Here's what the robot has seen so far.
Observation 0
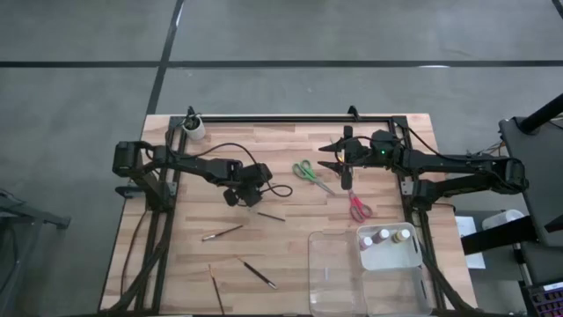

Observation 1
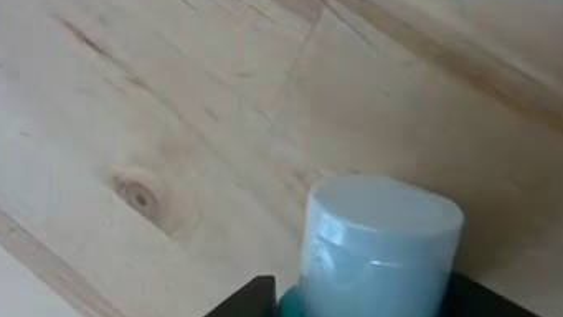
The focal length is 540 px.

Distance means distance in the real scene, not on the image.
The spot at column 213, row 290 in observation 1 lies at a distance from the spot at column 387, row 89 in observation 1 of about 68mm.
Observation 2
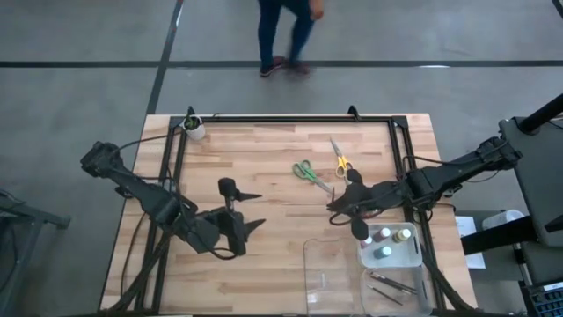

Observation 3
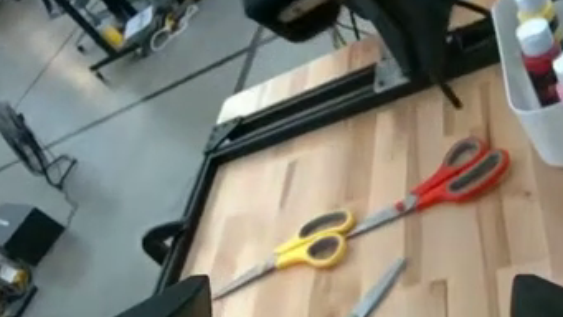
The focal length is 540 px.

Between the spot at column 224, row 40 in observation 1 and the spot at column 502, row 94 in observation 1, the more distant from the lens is the spot at column 224, row 40 in observation 1.
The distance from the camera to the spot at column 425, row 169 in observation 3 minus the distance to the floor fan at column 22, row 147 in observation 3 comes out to -3155mm.
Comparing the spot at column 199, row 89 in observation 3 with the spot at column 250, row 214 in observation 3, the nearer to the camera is the spot at column 250, row 214 in observation 3.
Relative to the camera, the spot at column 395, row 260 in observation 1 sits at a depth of 82mm.
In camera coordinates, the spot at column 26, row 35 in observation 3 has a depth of 5988mm.
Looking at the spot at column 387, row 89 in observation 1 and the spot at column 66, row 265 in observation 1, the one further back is the spot at column 66, row 265 in observation 1.
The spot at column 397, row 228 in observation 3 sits 535mm from the camera.
